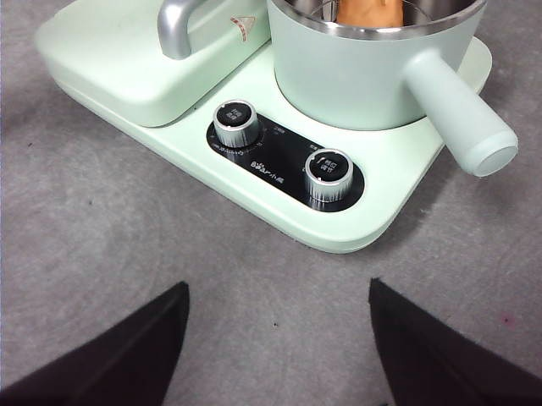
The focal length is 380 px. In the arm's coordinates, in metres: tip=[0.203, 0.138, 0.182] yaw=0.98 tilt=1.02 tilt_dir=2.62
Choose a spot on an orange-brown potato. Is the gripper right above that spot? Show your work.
Orange-brown potato: at (370, 13)
Going straight down, the gripper lands at: (305, 394)
Gap right in the image ~ 0.069 m
Gap up in the image ~ 0.267 m
Image right, in the arm's axes = (cos(yaw), sin(yaw)) = (cos(0.98), sin(0.98)) = (0.557, 0.830)
Image up, in the arm's axes = (-sin(yaw), cos(yaw)) = (-0.830, 0.557)
Move = gap right * image right + gap up * image up = 0.069 * (0.557, 0.830) + 0.267 * (-0.830, 0.557) = (-0.183, 0.206) m
Goal = tip + move = (0.203, 0.138) + (-0.183, 0.206) = (0.020, 0.344) m
Length of the move = sqrt((-0.183)**2 + 0.206**2) = 0.276 m
Lined up (within 0.02 m)? 0.276 >= 0.02, so no
